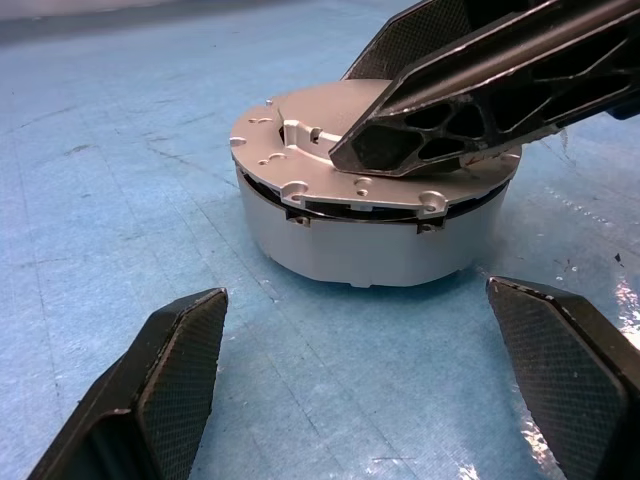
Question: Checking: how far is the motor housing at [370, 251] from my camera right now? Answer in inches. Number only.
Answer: 4.3

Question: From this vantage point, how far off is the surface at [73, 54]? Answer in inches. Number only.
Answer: 13.6

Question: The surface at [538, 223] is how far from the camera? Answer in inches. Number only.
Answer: 6.2

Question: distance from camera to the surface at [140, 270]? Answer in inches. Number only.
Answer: 5.5

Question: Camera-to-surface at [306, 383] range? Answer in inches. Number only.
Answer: 4.2

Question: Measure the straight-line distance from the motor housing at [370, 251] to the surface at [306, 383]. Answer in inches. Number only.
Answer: 1.6

